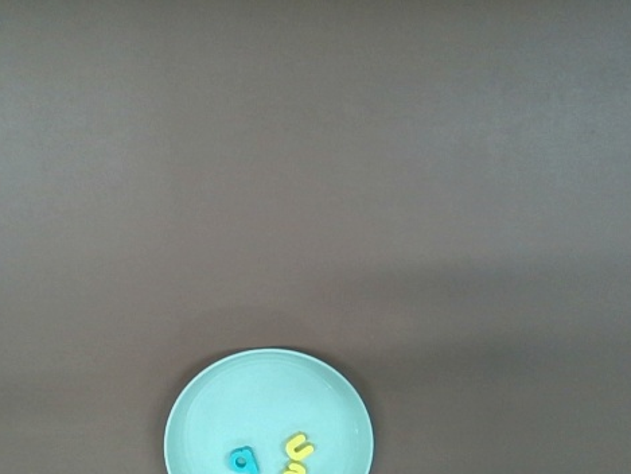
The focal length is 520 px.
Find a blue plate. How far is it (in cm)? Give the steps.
Position in the image: (260, 396)
Edge pixels: (164, 445), (373, 445)
Size in the image = 373 - 164 = 209 px
Physical size: about 19.8 cm
Depth = focal length * physical size / size in the image = 520 * 19.8 / 209 = 49.3 cm
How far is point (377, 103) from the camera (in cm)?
45.2
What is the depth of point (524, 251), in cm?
47.8
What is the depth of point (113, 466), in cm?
52.3
